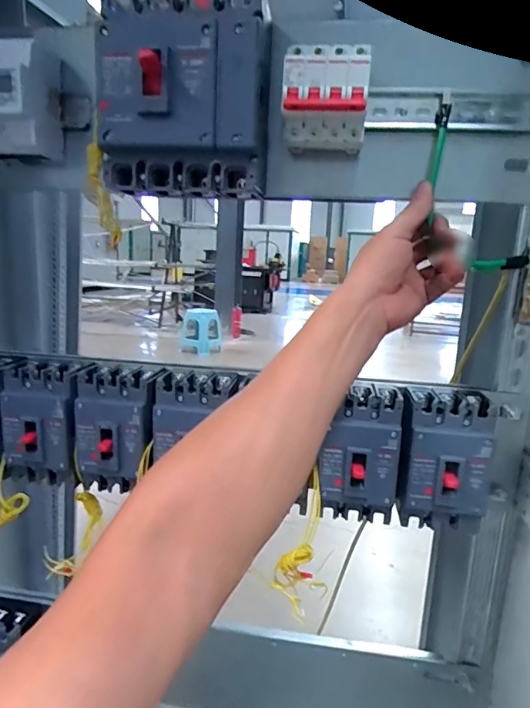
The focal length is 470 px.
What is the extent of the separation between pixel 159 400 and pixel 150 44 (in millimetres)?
317

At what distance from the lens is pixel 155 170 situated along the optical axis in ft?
1.398

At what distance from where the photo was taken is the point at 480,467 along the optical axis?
0.433 m

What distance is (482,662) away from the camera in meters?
0.546

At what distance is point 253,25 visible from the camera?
37.9cm

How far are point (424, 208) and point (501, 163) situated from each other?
0.102 m

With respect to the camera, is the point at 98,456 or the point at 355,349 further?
the point at 98,456

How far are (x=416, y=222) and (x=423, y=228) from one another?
0.064 ft

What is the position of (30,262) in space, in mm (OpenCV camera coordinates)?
(-349, -136, 694)

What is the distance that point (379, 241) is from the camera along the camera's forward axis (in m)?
0.411

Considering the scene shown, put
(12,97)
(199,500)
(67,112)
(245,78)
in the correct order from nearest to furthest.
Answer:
(199,500) → (245,78) → (12,97) → (67,112)

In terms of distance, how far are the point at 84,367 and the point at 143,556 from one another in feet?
0.956

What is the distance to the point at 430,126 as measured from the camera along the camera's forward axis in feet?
1.454

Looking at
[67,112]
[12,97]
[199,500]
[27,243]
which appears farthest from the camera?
[27,243]

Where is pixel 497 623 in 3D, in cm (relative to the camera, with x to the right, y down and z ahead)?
(26.8, 31.1, 53.8)

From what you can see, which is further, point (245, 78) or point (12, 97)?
point (12, 97)

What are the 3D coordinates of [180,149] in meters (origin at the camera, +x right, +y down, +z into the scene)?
(-0.073, -0.177, 0.404)

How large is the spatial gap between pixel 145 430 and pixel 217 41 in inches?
14.16

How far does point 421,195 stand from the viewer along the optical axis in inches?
16.84

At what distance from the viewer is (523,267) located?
1.467 ft

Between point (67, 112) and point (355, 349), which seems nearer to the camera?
point (355, 349)

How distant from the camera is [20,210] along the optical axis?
2.172 ft

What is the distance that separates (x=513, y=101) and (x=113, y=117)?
368mm
